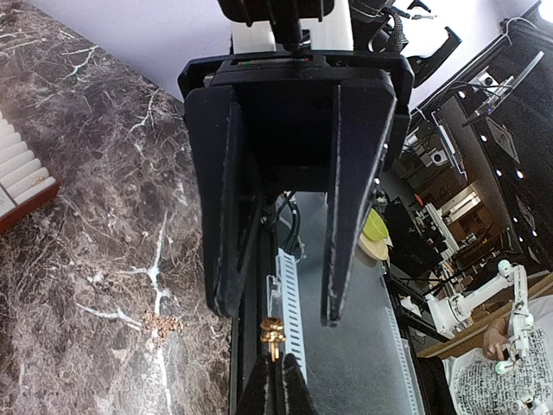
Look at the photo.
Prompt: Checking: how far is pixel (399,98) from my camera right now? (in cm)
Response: about 11.5 cm

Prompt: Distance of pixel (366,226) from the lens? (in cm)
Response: about 83.5 cm

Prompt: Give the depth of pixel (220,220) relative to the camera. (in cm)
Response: about 9.1 cm

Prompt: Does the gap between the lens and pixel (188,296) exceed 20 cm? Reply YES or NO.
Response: YES

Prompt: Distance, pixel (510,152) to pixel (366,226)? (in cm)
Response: about 360.8 cm

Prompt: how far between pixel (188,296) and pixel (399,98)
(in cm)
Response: about 29.9 cm

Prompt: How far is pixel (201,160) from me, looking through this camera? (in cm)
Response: about 9.7 cm

